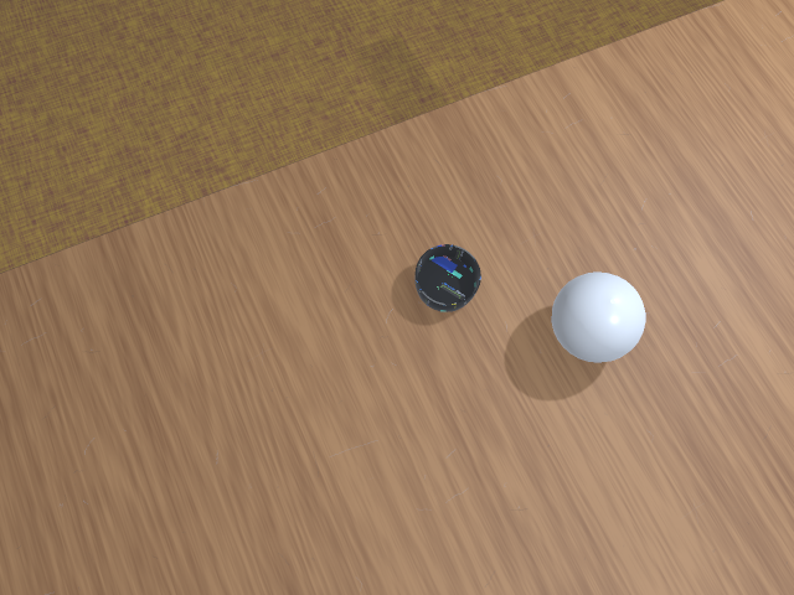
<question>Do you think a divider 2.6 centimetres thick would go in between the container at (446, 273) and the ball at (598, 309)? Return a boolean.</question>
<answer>True</answer>
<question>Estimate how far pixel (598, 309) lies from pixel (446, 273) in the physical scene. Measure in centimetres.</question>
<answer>12.6</answer>
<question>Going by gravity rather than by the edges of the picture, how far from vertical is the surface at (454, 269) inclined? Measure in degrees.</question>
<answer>90</answer>
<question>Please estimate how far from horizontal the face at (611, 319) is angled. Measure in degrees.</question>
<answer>22</answer>
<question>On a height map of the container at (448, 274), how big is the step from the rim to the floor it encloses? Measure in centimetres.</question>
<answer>1.7</answer>
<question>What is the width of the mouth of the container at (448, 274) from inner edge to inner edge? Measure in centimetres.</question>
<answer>4.8</answer>
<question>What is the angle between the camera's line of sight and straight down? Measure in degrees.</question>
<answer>21</answer>
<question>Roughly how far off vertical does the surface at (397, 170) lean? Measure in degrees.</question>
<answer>90</answer>
